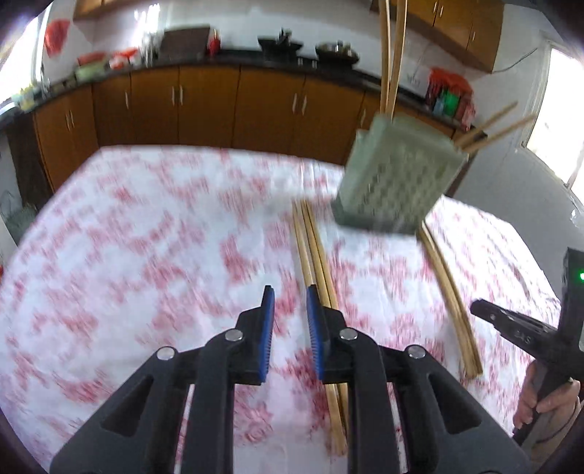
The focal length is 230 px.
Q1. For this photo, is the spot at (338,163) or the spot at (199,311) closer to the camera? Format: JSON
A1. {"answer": "spot at (199,311)"}

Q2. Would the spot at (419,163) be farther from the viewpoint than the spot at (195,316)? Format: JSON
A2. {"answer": true}

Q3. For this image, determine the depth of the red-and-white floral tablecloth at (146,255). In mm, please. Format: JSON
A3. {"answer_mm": 182}

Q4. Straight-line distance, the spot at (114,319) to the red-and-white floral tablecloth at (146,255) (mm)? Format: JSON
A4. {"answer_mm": 71}

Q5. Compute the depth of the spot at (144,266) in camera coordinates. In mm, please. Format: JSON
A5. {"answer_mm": 173}

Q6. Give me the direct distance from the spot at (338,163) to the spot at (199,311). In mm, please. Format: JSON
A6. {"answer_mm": 1478}

